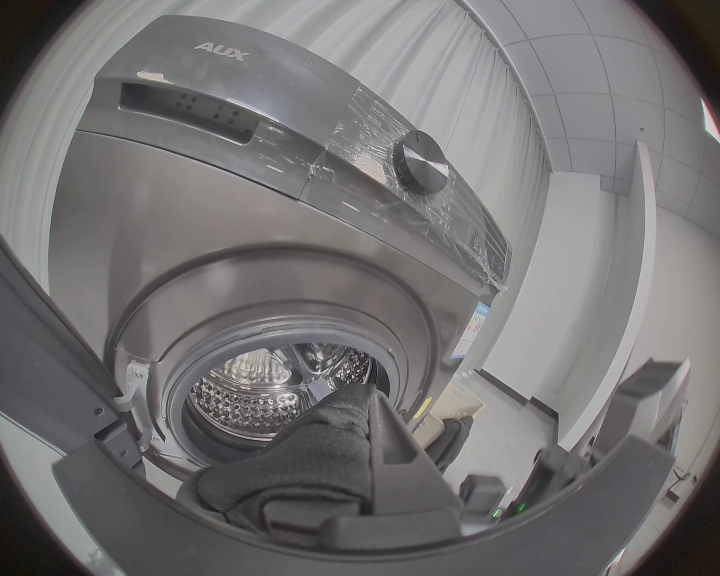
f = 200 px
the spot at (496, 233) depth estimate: 26.8 cm
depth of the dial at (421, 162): 14.4 cm
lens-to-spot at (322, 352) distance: 56.1 cm
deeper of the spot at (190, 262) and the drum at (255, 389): the drum at (255, 389)
